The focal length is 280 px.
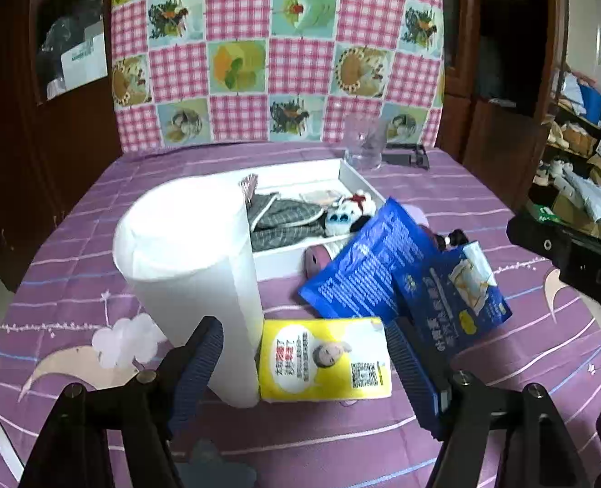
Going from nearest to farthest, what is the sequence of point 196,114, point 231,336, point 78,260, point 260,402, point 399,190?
point 231,336
point 260,402
point 78,260
point 399,190
point 196,114

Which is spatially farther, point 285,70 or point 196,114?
point 196,114

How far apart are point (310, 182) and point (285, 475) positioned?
40.8 centimetres

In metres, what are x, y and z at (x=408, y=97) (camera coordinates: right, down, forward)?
(0.240, -0.329, 0.528)

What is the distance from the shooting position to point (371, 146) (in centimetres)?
46.6

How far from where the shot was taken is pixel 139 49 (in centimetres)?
39.6

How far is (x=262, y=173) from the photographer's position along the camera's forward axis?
423 mm

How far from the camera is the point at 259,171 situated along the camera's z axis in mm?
419

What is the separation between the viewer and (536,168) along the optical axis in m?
0.693

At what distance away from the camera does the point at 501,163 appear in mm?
672

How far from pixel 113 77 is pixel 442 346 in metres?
0.743

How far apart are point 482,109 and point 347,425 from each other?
2.482ft

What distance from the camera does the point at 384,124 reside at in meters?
0.442

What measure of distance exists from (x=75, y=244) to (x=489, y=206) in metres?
0.711

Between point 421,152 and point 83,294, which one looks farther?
point 421,152

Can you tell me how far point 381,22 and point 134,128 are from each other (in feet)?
1.883

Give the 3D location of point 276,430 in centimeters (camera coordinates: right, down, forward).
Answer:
(-1.8, 14.0, 17.5)

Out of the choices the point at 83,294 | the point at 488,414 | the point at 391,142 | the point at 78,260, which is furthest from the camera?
the point at 391,142

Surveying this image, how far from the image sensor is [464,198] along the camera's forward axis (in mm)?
436

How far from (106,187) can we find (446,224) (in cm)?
64.6

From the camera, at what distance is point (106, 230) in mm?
364

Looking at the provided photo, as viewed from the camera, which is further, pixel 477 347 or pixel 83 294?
pixel 83 294

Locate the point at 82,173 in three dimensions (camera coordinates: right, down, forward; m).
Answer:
(-0.598, -0.195, 0.575)
